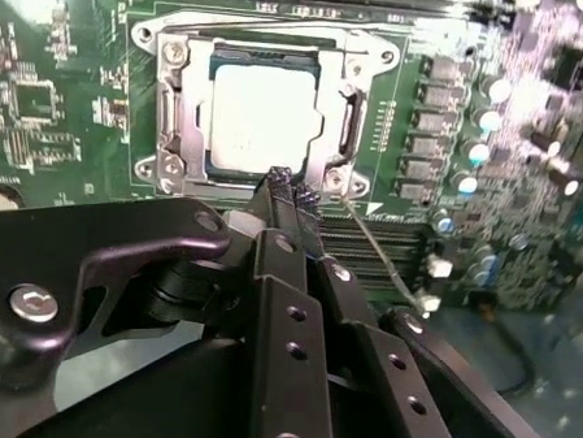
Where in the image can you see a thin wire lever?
(388, 267)

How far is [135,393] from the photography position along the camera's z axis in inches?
2.68

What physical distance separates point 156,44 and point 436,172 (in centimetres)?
12.9

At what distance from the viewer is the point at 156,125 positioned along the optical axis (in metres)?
0.208

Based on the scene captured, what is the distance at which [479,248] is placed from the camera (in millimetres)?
254

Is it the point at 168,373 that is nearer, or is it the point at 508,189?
the point at 168,373

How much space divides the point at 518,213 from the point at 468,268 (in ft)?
0.113

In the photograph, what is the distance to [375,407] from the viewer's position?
8.4 cm

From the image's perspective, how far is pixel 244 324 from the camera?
92 millimetres

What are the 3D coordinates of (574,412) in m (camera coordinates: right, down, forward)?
(0.112, 0.077, 0.212)

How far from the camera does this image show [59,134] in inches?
8.26

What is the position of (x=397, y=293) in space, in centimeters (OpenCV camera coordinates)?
(5.3, 3.7, 26.2)

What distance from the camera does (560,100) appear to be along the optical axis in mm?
222

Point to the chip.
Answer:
(262,109)

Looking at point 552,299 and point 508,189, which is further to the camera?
point 552,299

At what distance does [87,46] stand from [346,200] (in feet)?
0.407

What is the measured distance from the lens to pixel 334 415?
0.272 ft

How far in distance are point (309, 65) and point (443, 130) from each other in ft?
0.210

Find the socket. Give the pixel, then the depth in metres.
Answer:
(200, 129), 0.208 metres

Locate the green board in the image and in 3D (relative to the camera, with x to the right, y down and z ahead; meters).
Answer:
(24, 90), at (-0.108, -0.052, 0.200)
